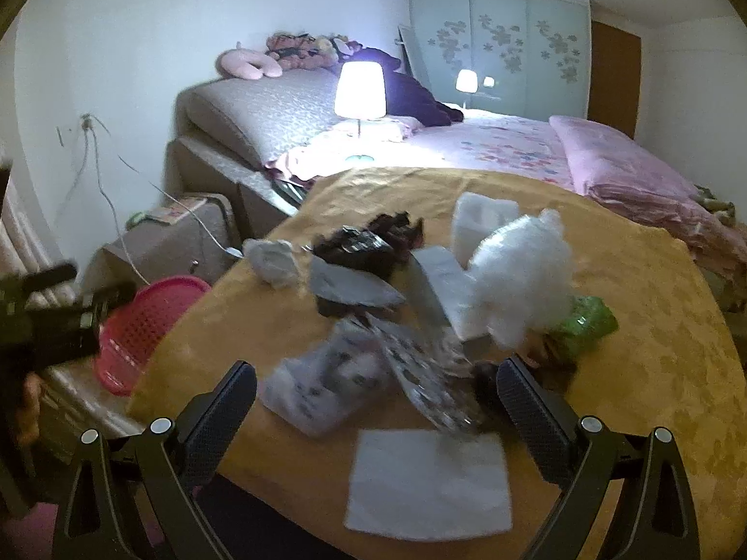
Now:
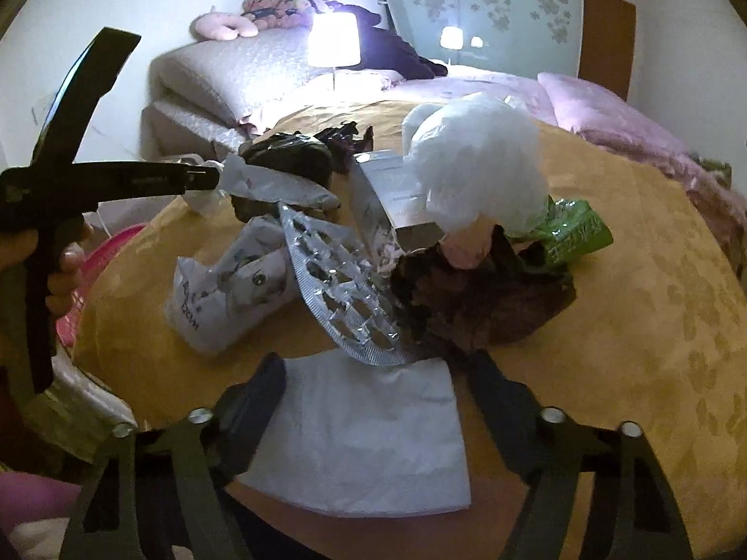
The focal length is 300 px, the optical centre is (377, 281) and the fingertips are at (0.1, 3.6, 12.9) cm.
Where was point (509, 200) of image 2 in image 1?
[549, 316]
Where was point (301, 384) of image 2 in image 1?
[395, 455]
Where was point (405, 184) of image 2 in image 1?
[461, 291]
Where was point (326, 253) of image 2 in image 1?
[408, 357]
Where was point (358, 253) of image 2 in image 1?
[424, 349]
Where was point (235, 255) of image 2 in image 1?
[328, 352]
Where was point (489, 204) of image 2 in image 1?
[535, 322]
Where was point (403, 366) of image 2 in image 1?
[471, 439]
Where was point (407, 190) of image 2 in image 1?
[464, 298]
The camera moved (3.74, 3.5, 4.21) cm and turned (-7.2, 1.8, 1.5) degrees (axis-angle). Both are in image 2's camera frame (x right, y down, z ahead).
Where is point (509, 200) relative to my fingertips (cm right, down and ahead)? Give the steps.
In image 1: (549, 316)
Lens distortion: too large to triangulate
Estimated depth ≈ 12.4 cm
Right of the camera ≈ 6.0 cm
Down from the camera ≈ -3.7 cm
From the fingertips = (right, down, depth) - fingertips = (6.0, -3.7, 12.4) - (0.1, 3.6, 12.9) = (5.9, -7.3, -0.5) cm
Between the fingers? no
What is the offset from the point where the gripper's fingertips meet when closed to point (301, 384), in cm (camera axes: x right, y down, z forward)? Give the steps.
In image 1: (395, 455)
Lens distortion: too large to triangulate
Estimated depth ≈ 11.0 cm
Right of the camera ≈ -3.0 cm
Down from the camera ≈ 4.0 cm
From the fingertips = (right, down, depth) - fingertips = (-3.0, 4.0, 11.0) - (0.1, 3.6, 12.9) = (-3.1, 0.4, -1.9) cm
Between the fingers? maybe
